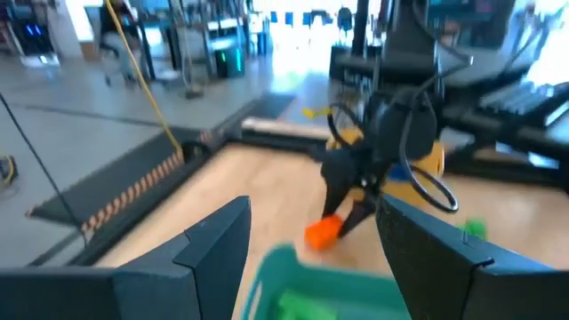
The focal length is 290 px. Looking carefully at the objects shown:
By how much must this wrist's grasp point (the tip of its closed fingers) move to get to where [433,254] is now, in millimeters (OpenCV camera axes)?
(26, 4, -39)

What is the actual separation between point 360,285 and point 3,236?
2101 mm

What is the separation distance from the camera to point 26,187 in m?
1.992

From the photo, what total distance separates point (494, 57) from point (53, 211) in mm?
2408

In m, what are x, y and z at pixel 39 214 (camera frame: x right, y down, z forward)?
(-1.517, 0.317, 1.745)

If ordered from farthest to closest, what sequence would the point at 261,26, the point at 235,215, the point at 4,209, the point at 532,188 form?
the point at 261,26 → the point at 4,209 → the point at 532,188 → the point at 235,215

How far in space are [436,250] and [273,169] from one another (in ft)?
1.830

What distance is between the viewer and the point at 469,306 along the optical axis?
0.059 meters

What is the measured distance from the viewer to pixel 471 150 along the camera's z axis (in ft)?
1.901

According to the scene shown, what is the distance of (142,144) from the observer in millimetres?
2623

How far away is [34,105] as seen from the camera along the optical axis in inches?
139.86

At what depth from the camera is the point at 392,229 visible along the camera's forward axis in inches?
3.62

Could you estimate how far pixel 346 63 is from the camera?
1009 mm

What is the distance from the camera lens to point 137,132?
285.0cm

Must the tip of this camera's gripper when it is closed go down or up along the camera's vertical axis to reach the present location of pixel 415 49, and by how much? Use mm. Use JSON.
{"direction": "up", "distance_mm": 161}

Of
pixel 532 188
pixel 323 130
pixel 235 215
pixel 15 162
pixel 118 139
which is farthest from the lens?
pixel 118 139

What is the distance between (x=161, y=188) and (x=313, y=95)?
3584 mm

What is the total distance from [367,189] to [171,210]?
0.334 metres

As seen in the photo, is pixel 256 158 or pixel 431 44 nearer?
pixel 431 44

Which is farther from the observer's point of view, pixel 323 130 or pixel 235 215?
pixel 323 130

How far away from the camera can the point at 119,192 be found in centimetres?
196.2

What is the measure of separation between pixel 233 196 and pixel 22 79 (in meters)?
5.823

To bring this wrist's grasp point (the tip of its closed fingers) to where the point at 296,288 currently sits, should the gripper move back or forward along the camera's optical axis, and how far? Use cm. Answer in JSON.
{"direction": "forward", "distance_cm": 23.4}

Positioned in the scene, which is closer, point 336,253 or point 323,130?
point 336,253

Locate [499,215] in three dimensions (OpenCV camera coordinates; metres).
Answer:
(0.365, 0.091, 0.490)

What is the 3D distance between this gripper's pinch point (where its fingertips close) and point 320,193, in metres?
0.443

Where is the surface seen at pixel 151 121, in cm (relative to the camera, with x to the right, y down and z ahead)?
(-147.0, -45.2, 311.2)
